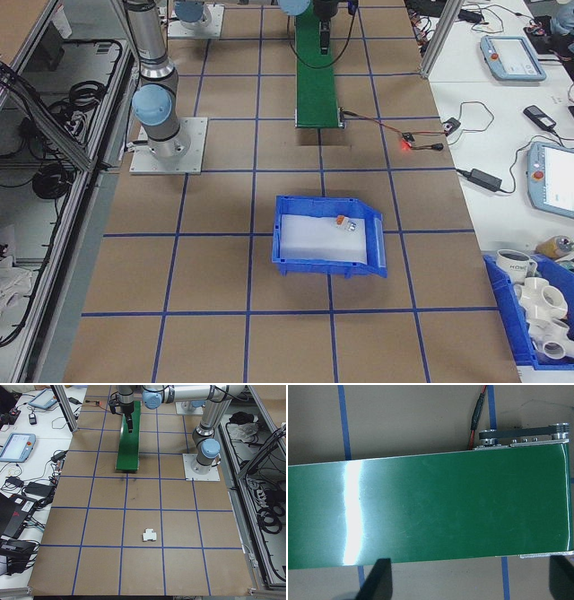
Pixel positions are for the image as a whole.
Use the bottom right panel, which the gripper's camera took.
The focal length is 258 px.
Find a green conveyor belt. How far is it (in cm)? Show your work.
Location: (419, 510)
Edge pixels: (416, 456), (422, 560)
Apparent size = sqrt((422 - 416)^2 + (560 - 456)^2) = 104 px
True size ≈ 15.1 cm
Distance = focal length * true size / apparent size = 258 * 15.1 / 104 = 37.5 cm
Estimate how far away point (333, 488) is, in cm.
36.9
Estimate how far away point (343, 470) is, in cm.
36.7
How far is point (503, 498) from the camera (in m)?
0.362
